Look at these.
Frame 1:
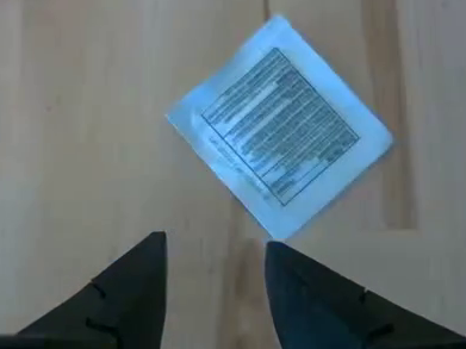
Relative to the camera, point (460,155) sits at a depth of 5 inches.
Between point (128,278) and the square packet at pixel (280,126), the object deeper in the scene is the square packet at pixel (280,126).
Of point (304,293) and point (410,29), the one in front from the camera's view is point (304,293).
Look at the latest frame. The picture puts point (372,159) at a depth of 5 inches.
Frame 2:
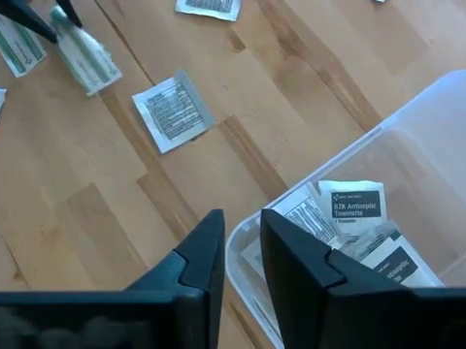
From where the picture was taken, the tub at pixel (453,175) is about 10 inches away.
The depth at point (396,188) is 10 inches.
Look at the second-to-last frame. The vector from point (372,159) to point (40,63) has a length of 5 inches.
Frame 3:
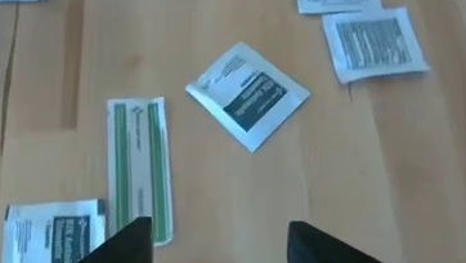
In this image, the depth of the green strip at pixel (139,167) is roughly 9 inches.
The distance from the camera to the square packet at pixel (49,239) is 8 inches.
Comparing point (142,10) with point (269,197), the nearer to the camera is point (269,197).
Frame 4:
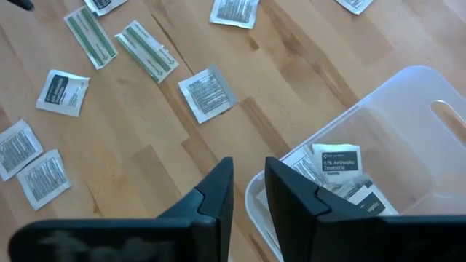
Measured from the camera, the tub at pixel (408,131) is 10 inches away.
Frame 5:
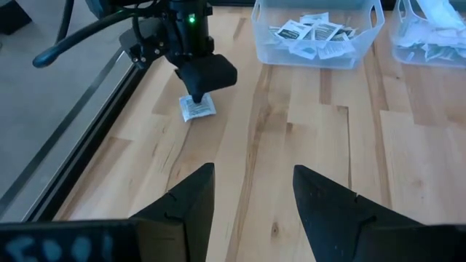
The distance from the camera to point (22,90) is 70 inches.
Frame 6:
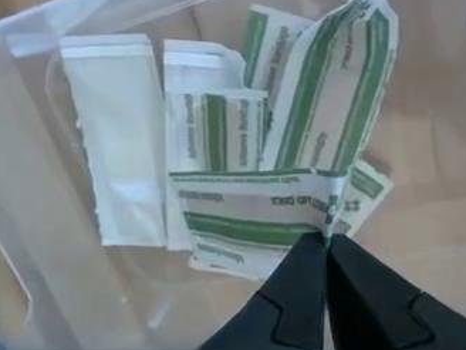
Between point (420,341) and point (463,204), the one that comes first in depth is point (420,341).
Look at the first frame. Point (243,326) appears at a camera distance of 5 inches.
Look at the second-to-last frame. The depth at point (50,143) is 59 inches.
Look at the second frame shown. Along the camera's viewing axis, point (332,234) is 9 inches out.
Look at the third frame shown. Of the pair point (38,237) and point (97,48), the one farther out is point (97,48).
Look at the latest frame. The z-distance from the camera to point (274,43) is 6 inches.
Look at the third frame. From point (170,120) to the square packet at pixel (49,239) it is 4 inches.
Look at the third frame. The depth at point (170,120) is 10 inches.
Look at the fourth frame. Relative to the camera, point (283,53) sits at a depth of 11 inches.
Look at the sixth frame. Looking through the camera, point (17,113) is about 8 inches away.
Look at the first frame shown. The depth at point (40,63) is 5 inches.
